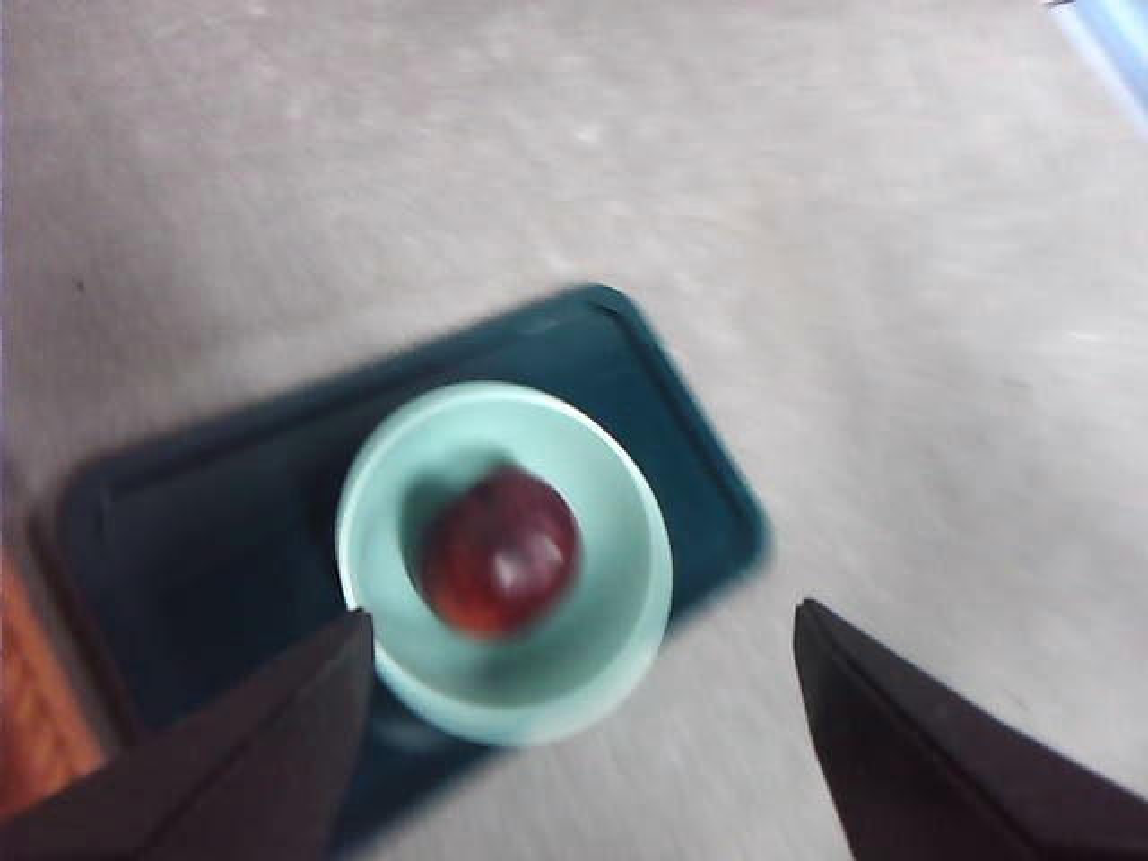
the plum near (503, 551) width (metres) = 0.063
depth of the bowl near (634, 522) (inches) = 12.8
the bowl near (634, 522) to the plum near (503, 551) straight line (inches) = 2.3
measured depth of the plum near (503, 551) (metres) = 0.293
